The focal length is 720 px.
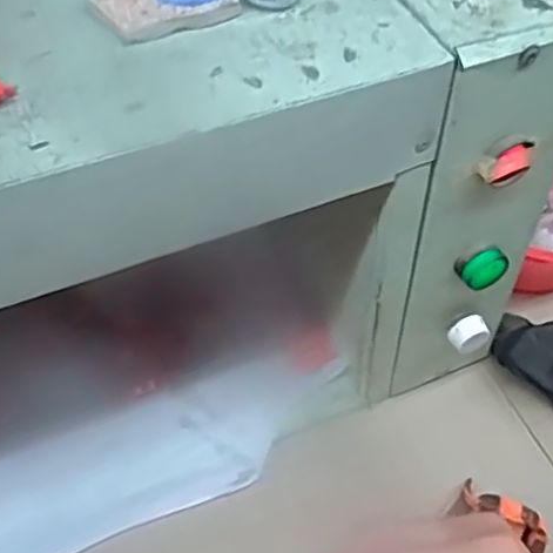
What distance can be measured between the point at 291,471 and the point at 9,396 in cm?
20.0

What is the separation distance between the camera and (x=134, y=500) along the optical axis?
477 mm

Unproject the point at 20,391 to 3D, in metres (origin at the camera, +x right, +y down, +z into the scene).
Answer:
(-0.175, 0.079, 0.500)

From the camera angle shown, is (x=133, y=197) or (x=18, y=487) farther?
(x=18, y=487)

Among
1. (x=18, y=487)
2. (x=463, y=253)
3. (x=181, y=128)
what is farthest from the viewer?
(x=18, y=487)

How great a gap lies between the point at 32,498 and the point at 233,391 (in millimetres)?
148

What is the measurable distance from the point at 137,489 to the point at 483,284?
26.1 centimetres

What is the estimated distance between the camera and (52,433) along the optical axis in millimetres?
495

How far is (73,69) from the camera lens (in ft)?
0.964

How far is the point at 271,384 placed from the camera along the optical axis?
50.6cm

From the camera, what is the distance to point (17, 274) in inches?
11.20

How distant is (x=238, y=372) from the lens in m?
0.507

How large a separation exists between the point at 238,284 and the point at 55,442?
6.46 inches

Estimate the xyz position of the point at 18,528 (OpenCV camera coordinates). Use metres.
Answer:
(-0.166, 0.162, 0.465)

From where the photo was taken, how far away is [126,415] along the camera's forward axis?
1.632ft

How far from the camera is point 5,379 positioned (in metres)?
0.501

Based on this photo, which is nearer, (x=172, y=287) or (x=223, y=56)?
(x=223, y=56)

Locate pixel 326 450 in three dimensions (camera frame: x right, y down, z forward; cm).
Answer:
(3.5, 12.0, 49.1)

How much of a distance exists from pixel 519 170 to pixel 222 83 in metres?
0.163

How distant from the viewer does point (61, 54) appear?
0.982ft

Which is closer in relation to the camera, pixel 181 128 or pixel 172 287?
pixel 181 128

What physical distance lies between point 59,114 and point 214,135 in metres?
0.059

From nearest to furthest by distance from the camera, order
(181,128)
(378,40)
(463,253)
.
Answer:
(181,128) → (378,40) → (463,253)
